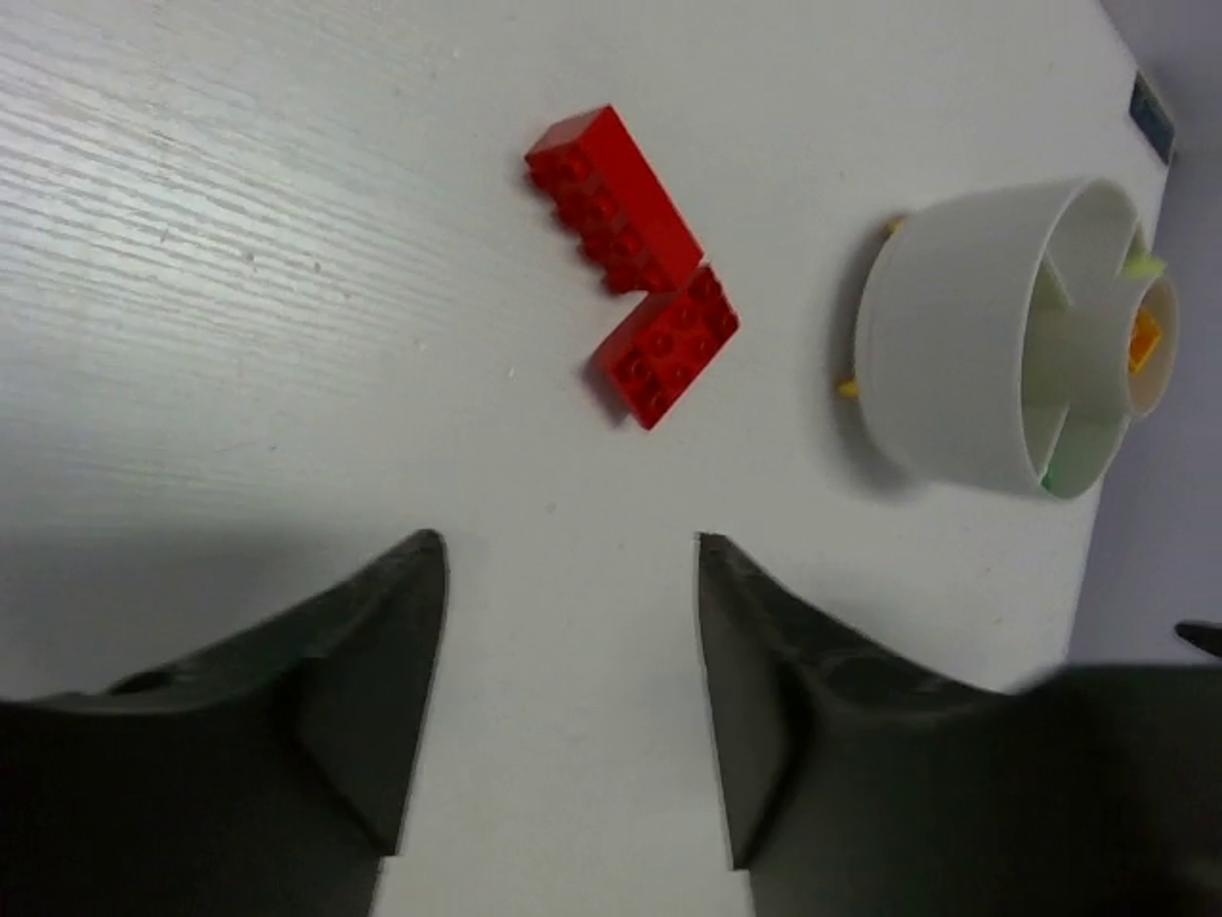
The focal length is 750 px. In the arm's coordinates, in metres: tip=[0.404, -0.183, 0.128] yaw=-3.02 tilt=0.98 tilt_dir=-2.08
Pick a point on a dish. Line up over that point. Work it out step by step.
Dish: pixel (917, 325)
Where the gripper would land: (346, 479)
Offset right in the picture ≈ 0.239 m
Offset up in the picture ≈ 0.050 m
Picture right, in the arm's axes = (cos(yaw), sin(yaw)) = (cos(-3.02), sin(-3.02)) = (-0.993, -0.121)
Picture up, in the arm's axes = (-sin(yaw), cos(yaw)) = (0.121, -0.993)
Move = offset right · picture right + offset up · picture up = 0.239 · (-0.993, -0.121) + 0.050 · (0.121, -0.993) = (-0.231, -0.079) m
Goal = tip + move = (0.404, -0.183) + (-0.231, -0.079) = (0.173, -0.262) m
Distance to move = √((-0.231)² + (-0.079)²) = 0.244 m
Already lined up (within 0.02 m)? 0.244 ≥ 0.02, so no
